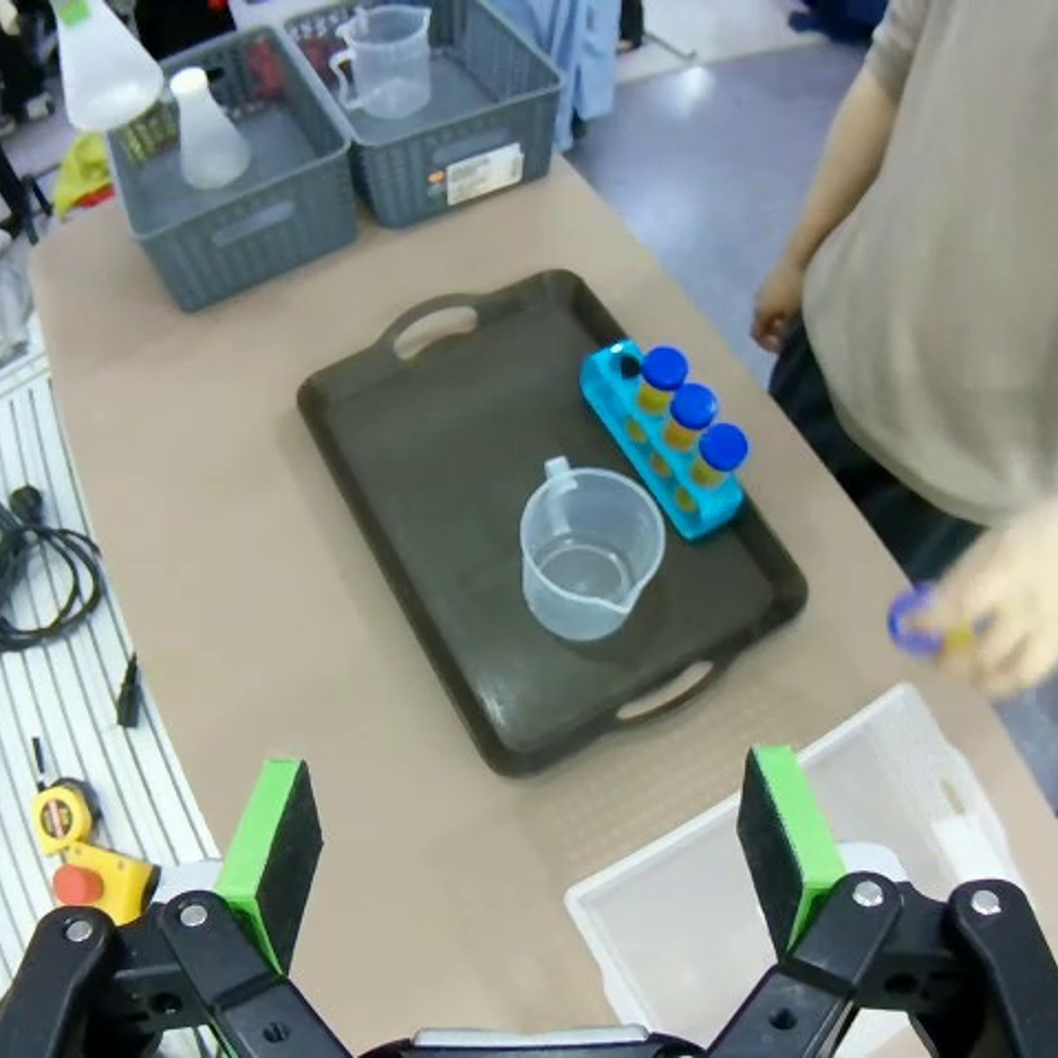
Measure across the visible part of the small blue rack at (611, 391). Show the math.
Actual span: about 17.4 cm
Edge pixels: (600, 352), (722, 525)
Apparent span = sqrt((722 - 600)^2 + (525 - 352)^2) = 212 px
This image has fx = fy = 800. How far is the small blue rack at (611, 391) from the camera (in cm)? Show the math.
Depth = focal length * actual span / apparent span = 800 * 17.4 / 212 = 65.7 cm
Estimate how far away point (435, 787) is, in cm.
57.4
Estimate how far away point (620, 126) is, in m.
2.143
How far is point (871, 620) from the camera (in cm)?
62.1
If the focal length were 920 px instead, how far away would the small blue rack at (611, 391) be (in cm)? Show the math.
Depth = focal length * actual span / apparent span = 920 * 17.4 / 212 = 75.5 cm
